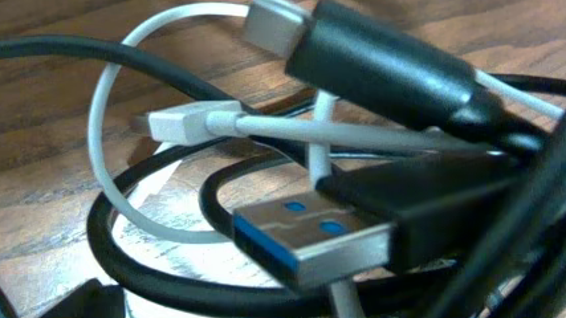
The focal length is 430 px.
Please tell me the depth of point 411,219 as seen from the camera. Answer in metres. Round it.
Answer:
0.07m
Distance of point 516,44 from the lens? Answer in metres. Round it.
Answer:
0.20m
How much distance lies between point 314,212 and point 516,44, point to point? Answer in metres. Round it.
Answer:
0.17m
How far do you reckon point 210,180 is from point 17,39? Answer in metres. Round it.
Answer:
0.07m
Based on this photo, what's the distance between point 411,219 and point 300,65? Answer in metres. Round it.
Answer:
0.03m
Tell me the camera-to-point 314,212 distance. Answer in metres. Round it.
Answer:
0.07m
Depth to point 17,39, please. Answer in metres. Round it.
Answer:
0.11m
